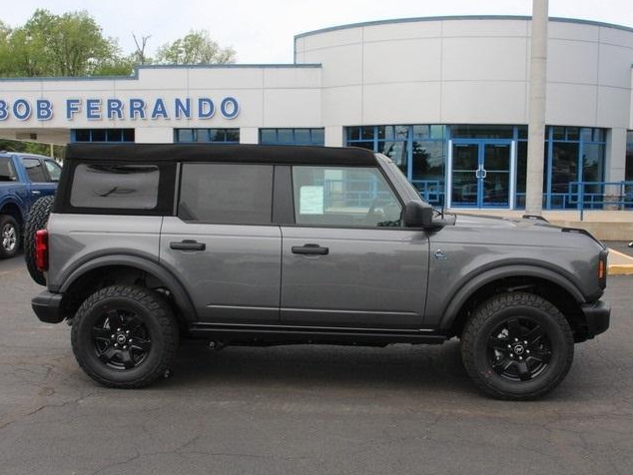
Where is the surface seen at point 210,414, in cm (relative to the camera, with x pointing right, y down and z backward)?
(-73, 122, -449)

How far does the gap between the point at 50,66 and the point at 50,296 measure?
64.0 meters

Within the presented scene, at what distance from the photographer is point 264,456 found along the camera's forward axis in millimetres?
3817

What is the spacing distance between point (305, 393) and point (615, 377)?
258cm

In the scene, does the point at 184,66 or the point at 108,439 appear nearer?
the point at 108,439

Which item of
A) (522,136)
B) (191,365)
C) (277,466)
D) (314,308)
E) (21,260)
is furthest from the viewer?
(522,136)

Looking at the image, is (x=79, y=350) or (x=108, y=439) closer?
(x=108, y=439)

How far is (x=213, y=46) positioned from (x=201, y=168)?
7232 centimetres

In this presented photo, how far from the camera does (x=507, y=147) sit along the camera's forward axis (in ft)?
72.5

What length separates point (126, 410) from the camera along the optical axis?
455 centimetres

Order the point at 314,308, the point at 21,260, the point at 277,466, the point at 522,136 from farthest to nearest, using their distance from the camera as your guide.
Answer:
the point at 522,136
the point at 21,260
the point at 314,308
the point at 277,466

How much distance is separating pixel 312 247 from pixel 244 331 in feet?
2.69

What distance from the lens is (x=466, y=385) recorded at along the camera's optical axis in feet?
16.9

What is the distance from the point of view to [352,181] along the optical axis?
16.0 feet

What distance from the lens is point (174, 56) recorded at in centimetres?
7159

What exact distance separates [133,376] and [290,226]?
64.5 inches

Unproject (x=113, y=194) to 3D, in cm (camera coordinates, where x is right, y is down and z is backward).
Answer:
(-154, -33, -496)

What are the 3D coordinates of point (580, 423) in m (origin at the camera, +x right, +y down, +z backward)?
(1.77, 1.24, -4.36)

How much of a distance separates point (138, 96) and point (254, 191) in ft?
70.1

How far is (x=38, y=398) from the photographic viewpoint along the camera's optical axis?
478 centimetres

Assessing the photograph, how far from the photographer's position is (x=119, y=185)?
4.97 meters

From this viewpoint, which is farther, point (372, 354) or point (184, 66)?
point (184, 66)

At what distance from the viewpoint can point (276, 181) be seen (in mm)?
4875
